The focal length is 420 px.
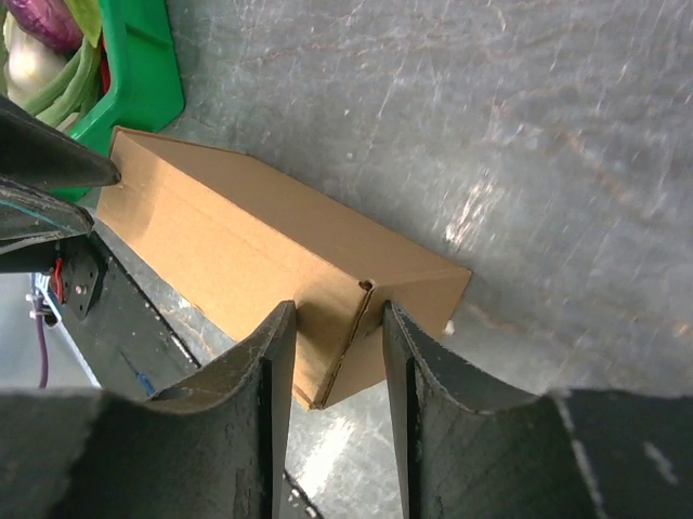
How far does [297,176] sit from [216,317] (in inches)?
4.92

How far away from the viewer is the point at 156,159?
0.202 meters

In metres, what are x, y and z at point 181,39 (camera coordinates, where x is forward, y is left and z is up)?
(0.342, 0.133, 0.180)

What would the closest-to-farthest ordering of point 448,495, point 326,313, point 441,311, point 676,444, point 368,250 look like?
point 676,444 < point 448,495 < point 326,313 < point 368,250 < point 441,311

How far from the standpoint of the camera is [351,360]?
146 millimetres

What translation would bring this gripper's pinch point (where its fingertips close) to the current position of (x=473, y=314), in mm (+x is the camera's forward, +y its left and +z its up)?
(58, -66, -8)

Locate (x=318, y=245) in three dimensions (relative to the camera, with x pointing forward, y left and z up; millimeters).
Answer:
(156, 9, 5)

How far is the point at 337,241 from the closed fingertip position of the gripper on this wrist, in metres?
0.033

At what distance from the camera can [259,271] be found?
161 mm

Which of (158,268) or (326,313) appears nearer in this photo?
(326,313)

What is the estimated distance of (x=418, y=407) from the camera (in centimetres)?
8.3

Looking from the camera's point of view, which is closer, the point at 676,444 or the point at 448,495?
the point at 676,444

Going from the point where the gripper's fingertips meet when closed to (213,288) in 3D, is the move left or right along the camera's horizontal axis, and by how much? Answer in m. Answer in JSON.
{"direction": "left", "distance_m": 0.052}

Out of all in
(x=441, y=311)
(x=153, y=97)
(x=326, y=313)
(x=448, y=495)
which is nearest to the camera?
(x=448, y=495)

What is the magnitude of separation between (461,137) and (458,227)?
0.147ft

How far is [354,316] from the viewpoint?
136mm

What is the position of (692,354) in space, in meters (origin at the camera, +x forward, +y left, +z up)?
(0.160, -0.133, -0.036)

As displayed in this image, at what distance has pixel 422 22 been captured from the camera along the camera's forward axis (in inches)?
8.73

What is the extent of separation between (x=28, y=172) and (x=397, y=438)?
0.225 m

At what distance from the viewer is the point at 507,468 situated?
0.157ft

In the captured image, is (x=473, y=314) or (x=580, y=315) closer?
(x=580, y=315)

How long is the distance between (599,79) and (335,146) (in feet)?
0.452

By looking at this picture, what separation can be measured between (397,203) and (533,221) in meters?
0.070

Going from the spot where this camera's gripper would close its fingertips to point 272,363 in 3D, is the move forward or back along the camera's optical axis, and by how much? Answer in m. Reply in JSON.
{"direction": "back", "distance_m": 0.053}

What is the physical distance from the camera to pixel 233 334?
0.557 feet

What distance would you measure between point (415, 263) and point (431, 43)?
0.121 meters

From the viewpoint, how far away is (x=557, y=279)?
0.611ft
